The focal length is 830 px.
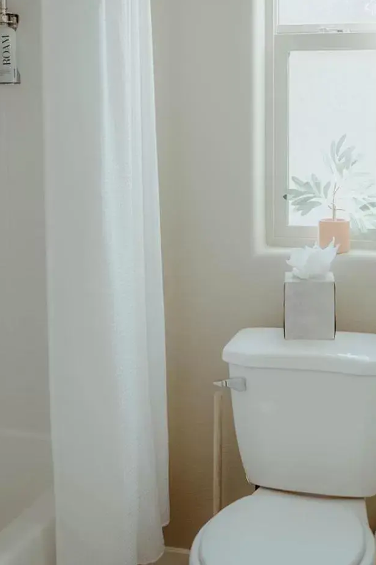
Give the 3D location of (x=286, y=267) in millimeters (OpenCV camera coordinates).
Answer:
(272, -41, 2302)

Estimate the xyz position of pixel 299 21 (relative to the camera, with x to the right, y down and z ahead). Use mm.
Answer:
(314, -735, 2300)

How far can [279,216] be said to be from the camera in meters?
2.39

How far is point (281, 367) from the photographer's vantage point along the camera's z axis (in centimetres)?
204

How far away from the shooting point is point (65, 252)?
6.05ft

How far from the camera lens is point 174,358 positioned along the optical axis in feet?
8.02

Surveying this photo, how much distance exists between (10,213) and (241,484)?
1.04 metres

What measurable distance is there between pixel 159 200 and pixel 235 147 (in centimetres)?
27

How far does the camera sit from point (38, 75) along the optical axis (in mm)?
2374

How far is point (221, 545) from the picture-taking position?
1793mm

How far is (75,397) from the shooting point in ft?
6.24

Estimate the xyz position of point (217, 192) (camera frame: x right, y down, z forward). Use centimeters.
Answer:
(8, -25, 232)

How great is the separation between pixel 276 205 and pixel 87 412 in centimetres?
85

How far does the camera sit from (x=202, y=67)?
2263 mm

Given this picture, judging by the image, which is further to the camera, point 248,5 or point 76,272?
point 248,5

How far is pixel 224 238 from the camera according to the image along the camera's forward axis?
2.33 m

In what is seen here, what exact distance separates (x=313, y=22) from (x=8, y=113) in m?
0.92

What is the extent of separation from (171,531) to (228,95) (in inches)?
50.8

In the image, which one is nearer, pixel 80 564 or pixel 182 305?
pixel 80 564

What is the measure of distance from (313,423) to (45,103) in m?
0.98

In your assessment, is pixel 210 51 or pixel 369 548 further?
pixel 210 51
